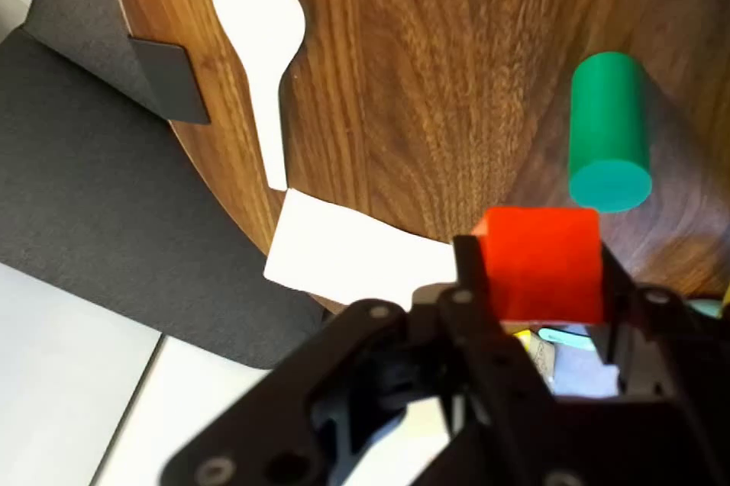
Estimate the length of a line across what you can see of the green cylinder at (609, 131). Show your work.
Actual size: about 2.6 cm
Edge pixels: (569, 135), (644, 129)
Apparent size = sqrt((644 - 569)^2 + (135 - 129)^2) = 75 px
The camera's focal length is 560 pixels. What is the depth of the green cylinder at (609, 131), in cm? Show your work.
Depth = focal length * actual size / apparent size = 560 * 2.6 / 75 = 19.4 cm
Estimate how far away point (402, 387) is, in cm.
11.9
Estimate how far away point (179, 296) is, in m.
1.282
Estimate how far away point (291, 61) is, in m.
0.257
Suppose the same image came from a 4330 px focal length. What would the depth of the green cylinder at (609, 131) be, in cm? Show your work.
Depth = focal length * actual size / apparent size = 4330 * 2.6 / 75 = 150.1 cm
